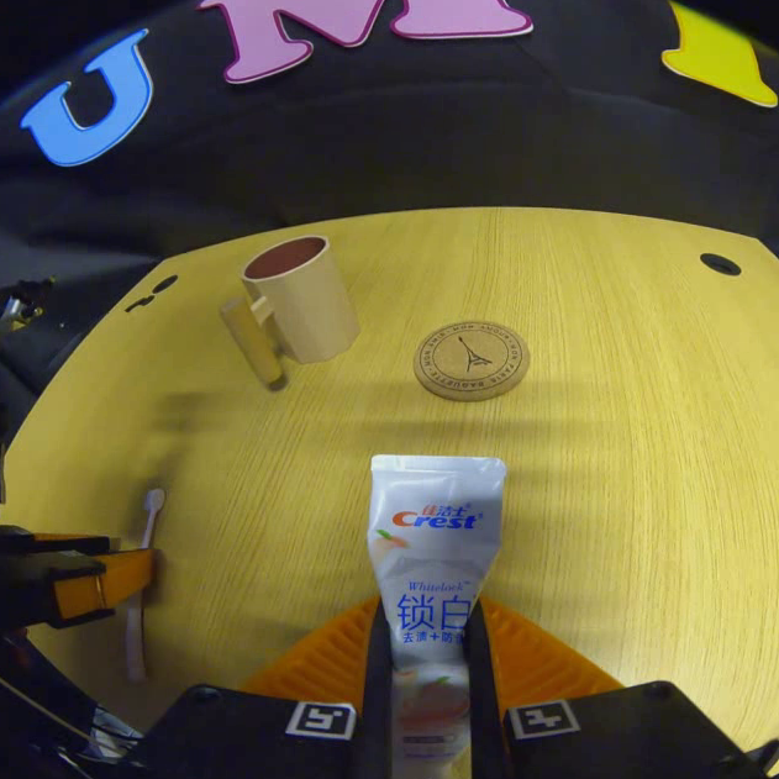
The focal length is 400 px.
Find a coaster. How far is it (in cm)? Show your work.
Pixel: (472, 361)
Edge pixels: (415, 361), (527, 361)
Span in the image = 527 - 415 = 112 px
Physical span: about 9.0 cm
Depth = focal length * physical span / span in the image = 400 * 9.0 / 112 = 32.1 cm
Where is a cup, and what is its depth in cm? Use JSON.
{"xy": [300, 301], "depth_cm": 28.5}
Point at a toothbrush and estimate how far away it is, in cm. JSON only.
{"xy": [136, 643], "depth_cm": 20.7}
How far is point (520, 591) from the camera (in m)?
0.20
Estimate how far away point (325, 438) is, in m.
0.29
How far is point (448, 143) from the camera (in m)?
0.37
